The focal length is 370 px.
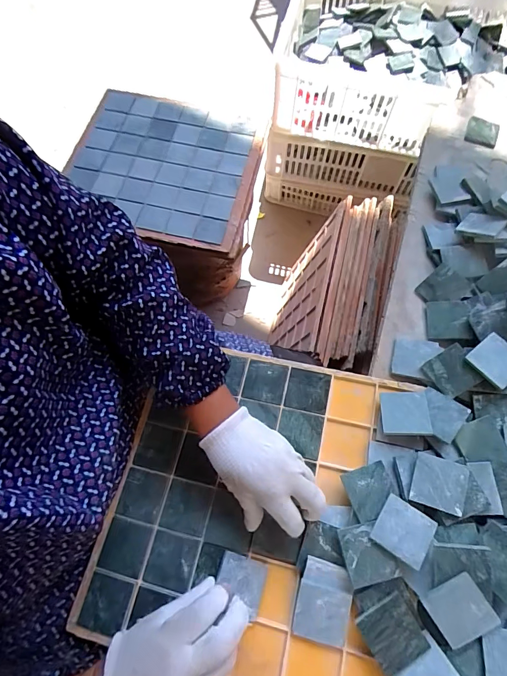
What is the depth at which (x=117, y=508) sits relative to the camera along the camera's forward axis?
1.330ft

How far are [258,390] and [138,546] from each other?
0.21 metres

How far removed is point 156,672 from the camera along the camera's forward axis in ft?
0.91

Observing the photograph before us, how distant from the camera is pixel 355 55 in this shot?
28.94 inches

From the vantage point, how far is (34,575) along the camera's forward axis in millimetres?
303

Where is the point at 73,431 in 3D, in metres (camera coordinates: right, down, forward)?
(-0.164, 0.086, 0.335)

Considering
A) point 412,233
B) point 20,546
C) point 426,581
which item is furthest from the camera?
point 412,233

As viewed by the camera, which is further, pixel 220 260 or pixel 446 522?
pixel 220 260

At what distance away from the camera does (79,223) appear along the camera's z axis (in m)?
0.29

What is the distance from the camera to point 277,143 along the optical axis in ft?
2.73

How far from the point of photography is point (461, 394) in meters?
0.42

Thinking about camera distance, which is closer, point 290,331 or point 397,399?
point 397,399

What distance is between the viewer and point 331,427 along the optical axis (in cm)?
43.0

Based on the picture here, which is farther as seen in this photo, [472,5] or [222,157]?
[472,5]

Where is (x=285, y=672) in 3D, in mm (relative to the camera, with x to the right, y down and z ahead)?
(30, 309, 339)

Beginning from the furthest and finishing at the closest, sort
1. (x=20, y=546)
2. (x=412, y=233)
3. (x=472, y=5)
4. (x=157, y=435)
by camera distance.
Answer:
(x=472, y=5)
(x=412, y=233)
(x=157, y=435)
(x=20, y=546)

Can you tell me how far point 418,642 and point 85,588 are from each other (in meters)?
0.33

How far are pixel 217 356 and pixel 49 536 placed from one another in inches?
7.83

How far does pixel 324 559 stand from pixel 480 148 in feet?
2.01

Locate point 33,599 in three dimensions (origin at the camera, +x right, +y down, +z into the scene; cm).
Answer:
(-21.6, 25.7, 35.9)

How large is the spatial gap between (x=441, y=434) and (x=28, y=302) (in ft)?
1.31

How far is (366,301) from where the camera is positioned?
0.63 m

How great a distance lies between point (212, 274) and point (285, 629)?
0.67 meters
